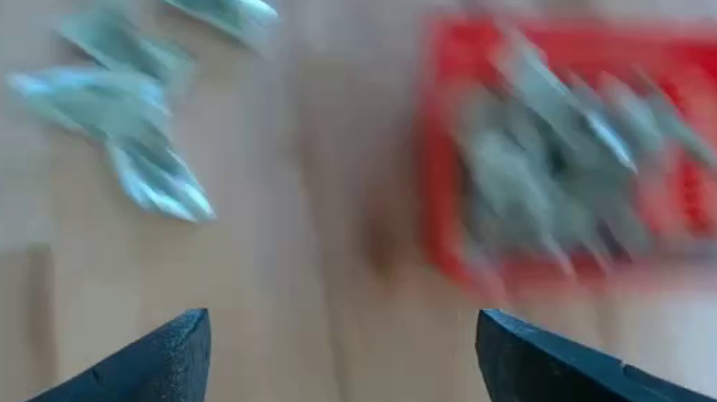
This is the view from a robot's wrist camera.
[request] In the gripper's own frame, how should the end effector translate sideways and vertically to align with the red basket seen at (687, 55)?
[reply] right by 17 centimeters, then up by 7 centimeters
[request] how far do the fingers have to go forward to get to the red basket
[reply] approximately 14 centimeters
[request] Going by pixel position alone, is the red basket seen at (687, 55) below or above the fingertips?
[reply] above
